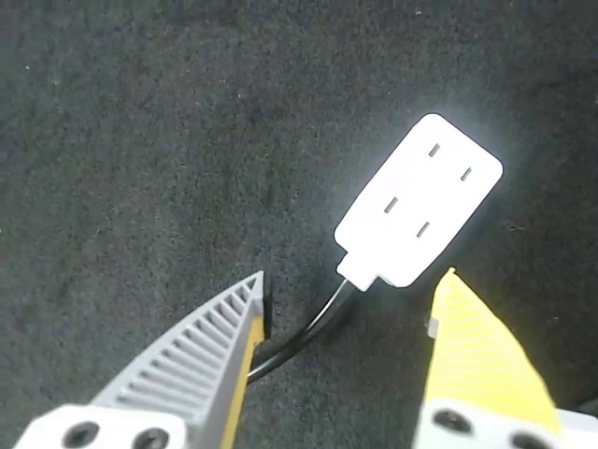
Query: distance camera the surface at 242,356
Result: 102 millimetres.
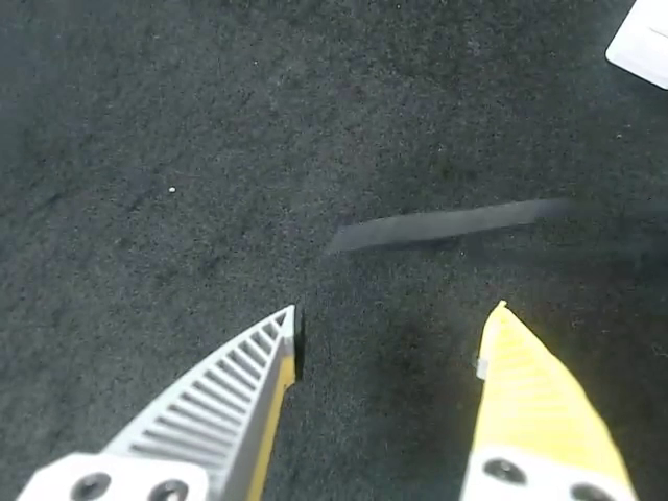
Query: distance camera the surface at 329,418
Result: 167 millimetres.
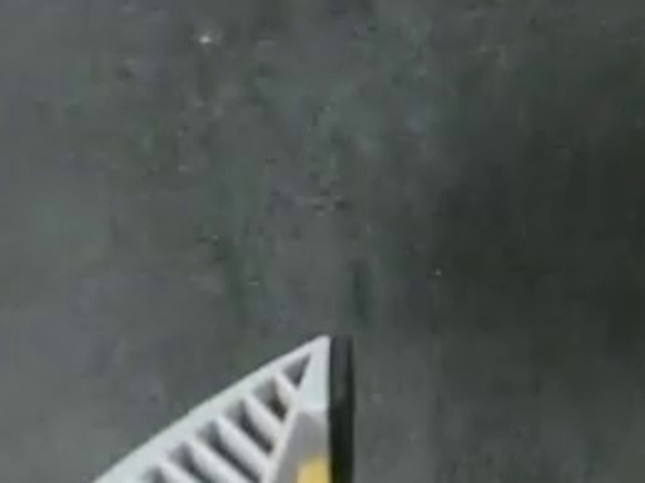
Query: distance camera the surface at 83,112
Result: 146 millimetres.
